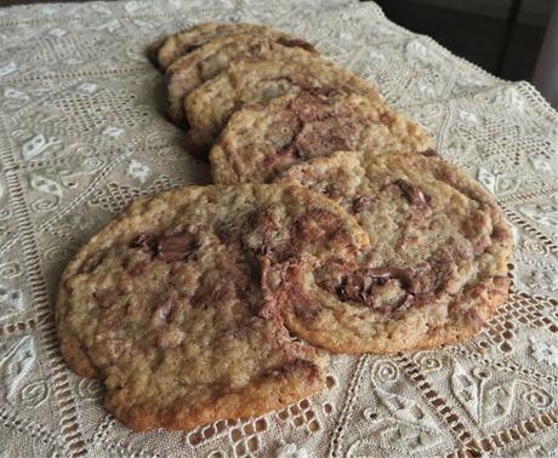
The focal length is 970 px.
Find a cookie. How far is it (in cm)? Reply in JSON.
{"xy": [199, 302], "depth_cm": 28.8}
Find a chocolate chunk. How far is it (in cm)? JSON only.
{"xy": [368, 284], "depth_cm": 29.4}
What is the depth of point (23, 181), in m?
0.357
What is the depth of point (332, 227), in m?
0.303
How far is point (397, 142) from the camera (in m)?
0.357
